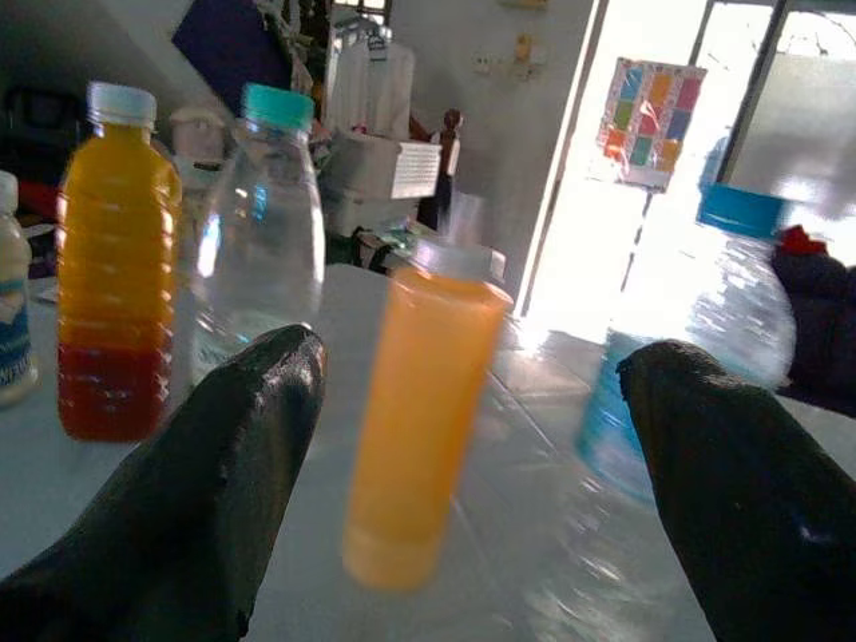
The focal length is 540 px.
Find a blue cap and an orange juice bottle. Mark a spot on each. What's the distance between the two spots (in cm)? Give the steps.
Blue cap: pixel (281, 107), depth ≈ 26.2 cm
Orange juice bottle: pixel (121, 199), depth ≈ 28.2 cm
Offset in the image plane ≈ 9.8 cm
Depth offset = 28.2 - 26.2 = 2.0 cm
Straight-line distance = sqrt(offset in the image plane^2 + depth offset^2) = sqrt(9.8^2 + 2.0^2) = 10.0 cm
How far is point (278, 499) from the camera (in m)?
0.08
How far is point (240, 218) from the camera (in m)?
0.27
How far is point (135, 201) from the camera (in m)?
0.28
